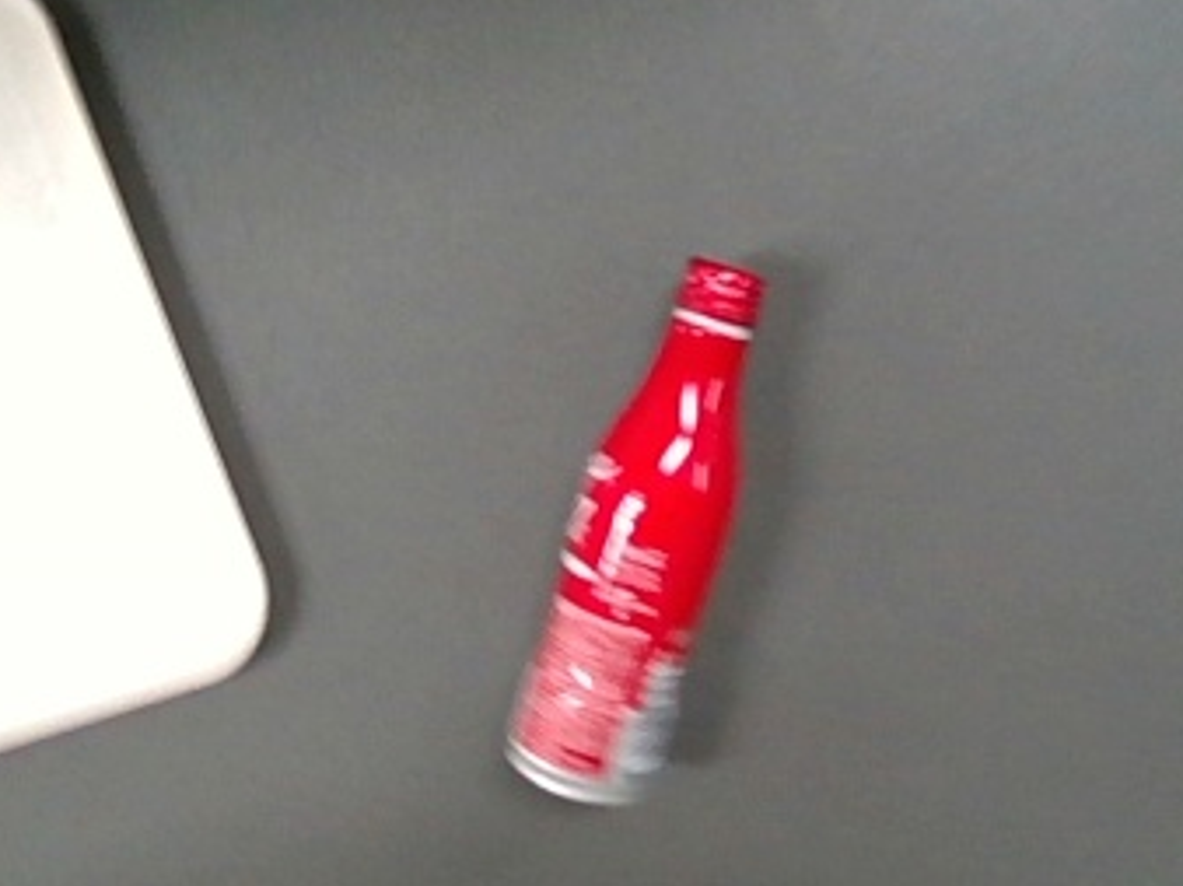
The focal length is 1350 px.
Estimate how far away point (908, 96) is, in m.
0.447
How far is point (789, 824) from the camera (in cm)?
49.5
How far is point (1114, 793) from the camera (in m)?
0.487
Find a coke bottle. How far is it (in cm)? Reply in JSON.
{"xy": [638, 544], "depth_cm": 43.0}
